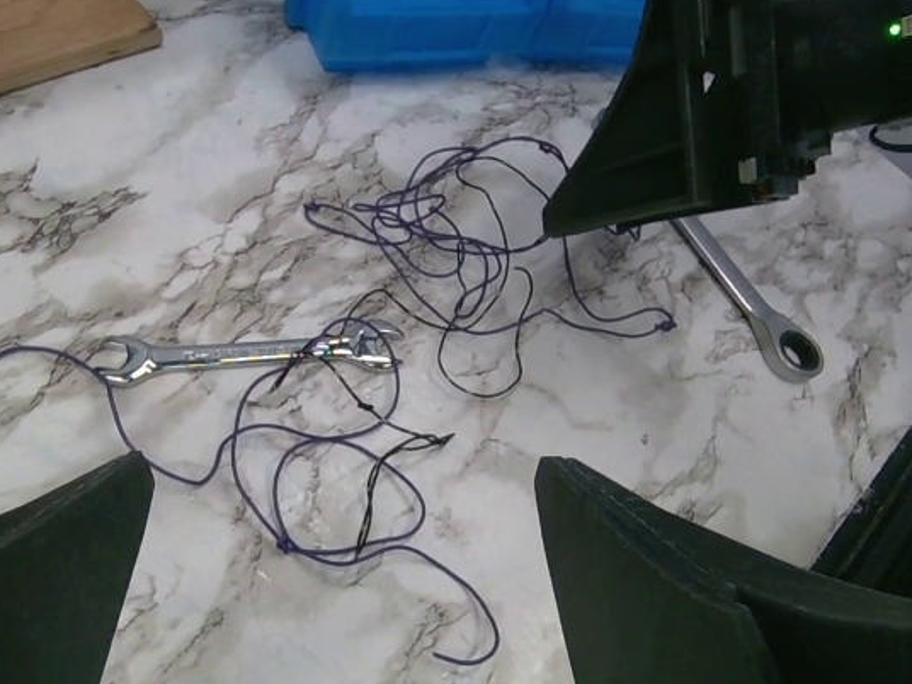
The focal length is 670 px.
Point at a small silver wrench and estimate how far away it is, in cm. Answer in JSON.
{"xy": [361, 346], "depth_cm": 34.3}
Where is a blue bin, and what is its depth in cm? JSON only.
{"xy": [364, 22], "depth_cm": 39.1}
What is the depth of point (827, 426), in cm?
40.1
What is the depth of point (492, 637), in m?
0.294
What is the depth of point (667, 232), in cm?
44.6
